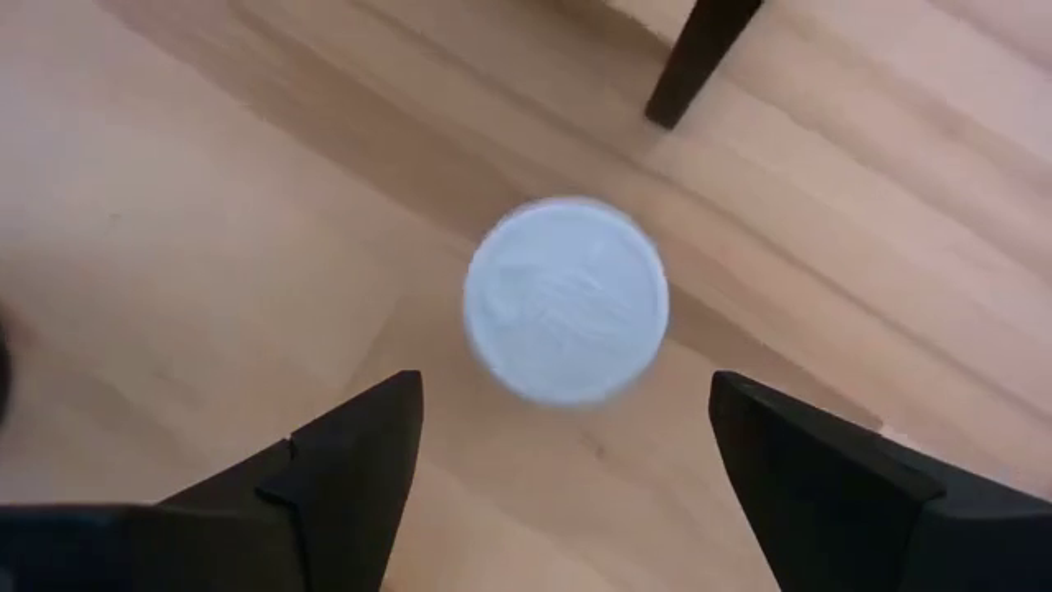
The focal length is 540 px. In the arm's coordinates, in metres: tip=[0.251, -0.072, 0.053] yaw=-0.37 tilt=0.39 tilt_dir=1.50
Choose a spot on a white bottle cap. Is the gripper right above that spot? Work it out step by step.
White bottle cap: at (569, 300)
Spot straight below the gripper: (574, 388)
Offset right in the picture ≈ -0.001 m
Offset up in the picture ≈ 0.018 m
Picture right, in the arm's axes = (cos(yaw), sin(yaw)) = (cos(-0.37), sin(-0.37)) = (0.932, -0.362)
Picture up, in the arm's axes = (-sin(yaw), cos(yaw)) = (0.362, 0.932)
Move = offset right · picture right + offset up · picture up = -0.001 · (0.932, -0.362) + 0.018 · (0.362, 0.932) = (0.006, 0.017) m
Target = tip + move = (0.251, -0.072) + (0.006, 0.017) = (0.257, -0.055) m
Distance to move = √(0.006² + 0.017²) = 0.018 m
Lined up (within 0.02 m)? 0.018 < 0.02, so yes
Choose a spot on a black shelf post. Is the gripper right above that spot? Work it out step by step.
Black shelf post: at (697, 60)
Spot straight below the gripper: (574, 388)
Offset right in the picture ≈ 0.030 m
Offset up in the picture ≈ 0.079 m
Picture right, in the arm's axes = (cos(yaw), sin(yaw)) = (cos(-0.37), sin(-0.37)) = (0.932, -0.362)
Picture up, in the arm's axes = (-sin(yaw), cos(yaw)) = (0.362, 0.932)
Move = offset right · picture right + offset up · picture up = 0.030 · (0.932, -0.362) + 0.079 · (0.362, 0.932) = (0.057, 0.063) m
Target = tip + move = (0.251, -0.072) + (0.057, 0.063) = (0.308, -0.009) m
Distance to move = √(0.057² + 0.063²) = 0.085 m
Lined up (within 0.02 m)? 0.085 ≥ 0.02, so no
